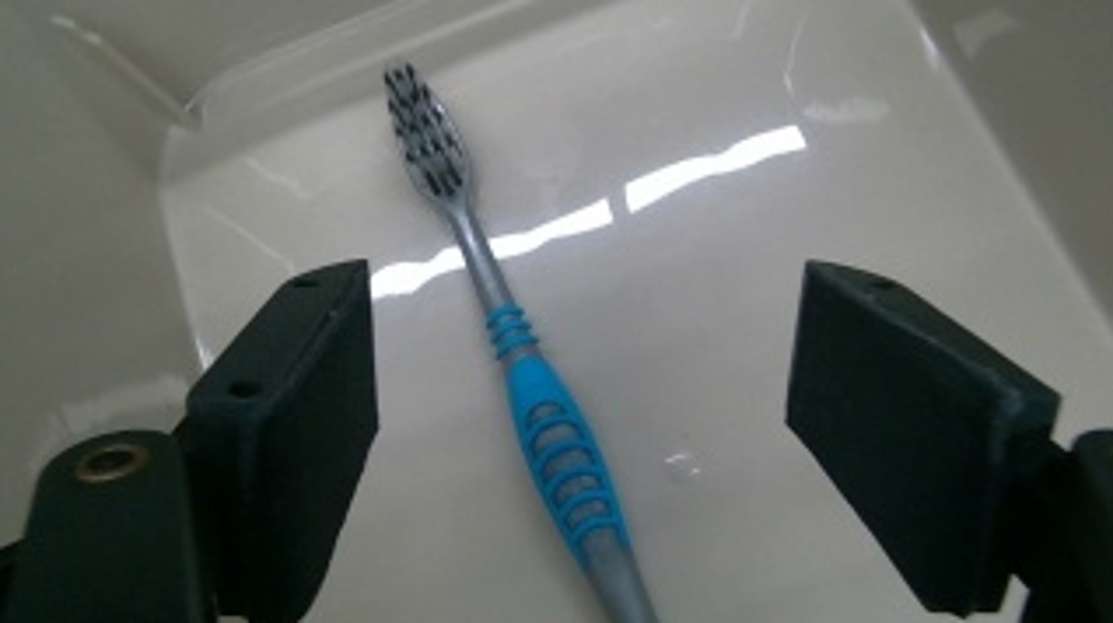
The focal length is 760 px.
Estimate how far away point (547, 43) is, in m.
0.172
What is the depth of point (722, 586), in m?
0.140
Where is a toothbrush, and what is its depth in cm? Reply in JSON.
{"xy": [558, 442], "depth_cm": 13.8}
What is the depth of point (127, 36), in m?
0.155
